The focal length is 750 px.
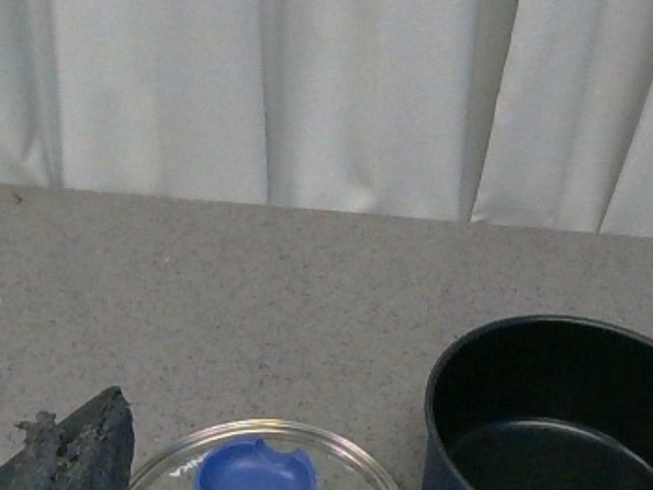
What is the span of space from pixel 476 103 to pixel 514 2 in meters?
0.090

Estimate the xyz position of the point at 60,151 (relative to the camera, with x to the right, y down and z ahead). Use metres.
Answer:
(-0.257, -0.090, 0.742)

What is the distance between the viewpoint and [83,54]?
681 millimetres

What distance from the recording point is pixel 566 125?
25.54 inches

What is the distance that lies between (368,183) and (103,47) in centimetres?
26.5

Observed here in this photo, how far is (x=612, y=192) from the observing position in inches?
26.99

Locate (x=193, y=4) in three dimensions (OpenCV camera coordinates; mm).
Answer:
(-111, -201, 639)

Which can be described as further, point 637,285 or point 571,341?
point 637,285

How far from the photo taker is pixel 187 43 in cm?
65.8

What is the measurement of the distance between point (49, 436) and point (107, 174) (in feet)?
2.255

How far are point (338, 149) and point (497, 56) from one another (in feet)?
0.541

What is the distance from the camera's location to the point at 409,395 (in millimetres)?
505

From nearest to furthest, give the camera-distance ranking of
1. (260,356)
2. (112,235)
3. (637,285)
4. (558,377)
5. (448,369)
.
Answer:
(448,369)
(558,377)
(260,356)
(637,285)
(112,235)

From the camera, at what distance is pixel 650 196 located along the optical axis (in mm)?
674

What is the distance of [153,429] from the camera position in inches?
18.63

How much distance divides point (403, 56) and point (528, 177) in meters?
0.161

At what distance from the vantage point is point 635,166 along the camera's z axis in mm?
656

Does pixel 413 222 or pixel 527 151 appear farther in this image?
pixel 413 222

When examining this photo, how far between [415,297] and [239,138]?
22.7cm

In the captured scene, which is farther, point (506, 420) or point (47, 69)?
point (47, 69)

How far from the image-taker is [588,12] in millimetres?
593

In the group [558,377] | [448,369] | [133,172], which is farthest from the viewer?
[133,172]

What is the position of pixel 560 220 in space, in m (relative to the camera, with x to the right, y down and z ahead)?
(0.225, -0.023, 0.706)
